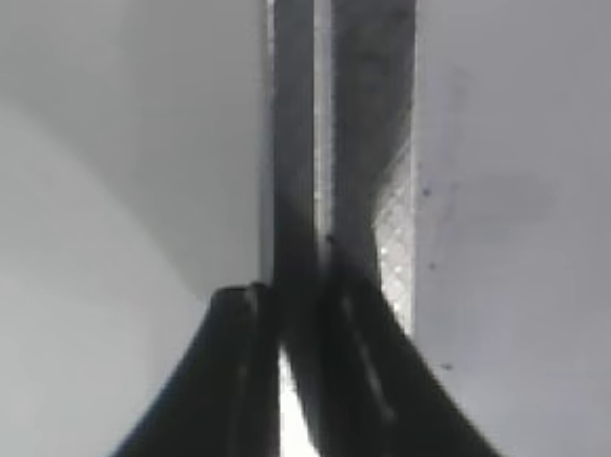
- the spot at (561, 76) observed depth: 11.2 centimeters.
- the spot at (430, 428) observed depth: 9.0 centimeters.
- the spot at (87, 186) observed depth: 11.7 centimeters.
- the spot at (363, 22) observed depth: 10.7 centimeters.
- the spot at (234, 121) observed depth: 11.4 centimeters.
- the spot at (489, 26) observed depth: 10.9 centimeters.
